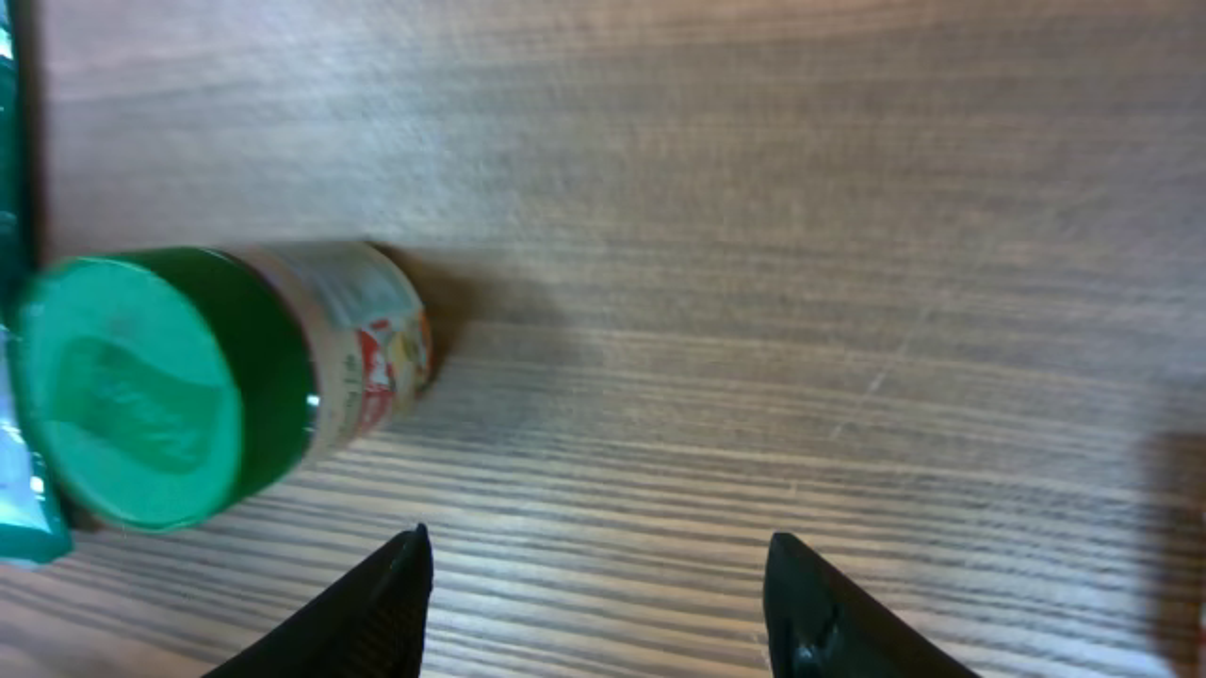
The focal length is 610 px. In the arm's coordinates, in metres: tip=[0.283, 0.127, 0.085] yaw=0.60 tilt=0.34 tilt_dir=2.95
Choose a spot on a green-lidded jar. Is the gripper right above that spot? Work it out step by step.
Green-lidded jar: at (211, 366)
Spot straight below the gripper: (674, 391)
Error right in the image ≈ -0.087 m
Error up in the image ≈ 0.022 m
Image right, in the arm's axes = (cos(yaw), sin(yaw)) = (cos(0.60), sin(0.60)) = (0.825, 0.565)
Image up, in the arm's axes = (-sin(yaw), cos(yaw)) = (-0.565, 0.825)
Move = error right × image right + error up × image up = -0.087 × (0.825, 0.565) + 0.022 × (-0.565, 0.825) = (-0.084, -0.031) m
Target = tip + move = (0.283, 0.127) + (-0.084, -0.031) = (0.199, 0.096) m
Length of the move = √((-0.084)² + (-0.031)²) = 0.090 m
Lined up (within 0.02 m)? 0.090 ≥ 0.02, so no
